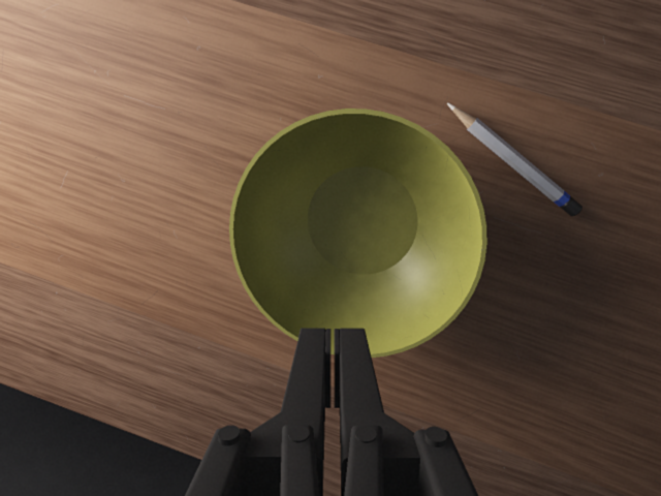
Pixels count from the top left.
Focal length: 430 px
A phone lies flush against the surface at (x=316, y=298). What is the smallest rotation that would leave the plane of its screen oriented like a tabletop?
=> About 50°
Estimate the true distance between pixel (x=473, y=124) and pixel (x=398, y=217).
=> About 8.0 cm
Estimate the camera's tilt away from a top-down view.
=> About 20°
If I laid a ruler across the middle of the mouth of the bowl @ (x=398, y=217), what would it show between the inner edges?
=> About 15.4 cm
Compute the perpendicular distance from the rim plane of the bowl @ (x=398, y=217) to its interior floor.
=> About 5.6 cm
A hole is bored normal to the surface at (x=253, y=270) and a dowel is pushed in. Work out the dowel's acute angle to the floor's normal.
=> About 74°
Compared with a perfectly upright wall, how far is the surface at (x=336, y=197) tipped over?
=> About 90°
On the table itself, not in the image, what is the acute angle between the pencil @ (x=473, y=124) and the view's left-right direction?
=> About 38°
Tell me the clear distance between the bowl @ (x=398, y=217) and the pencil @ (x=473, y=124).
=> About 3.9 cm
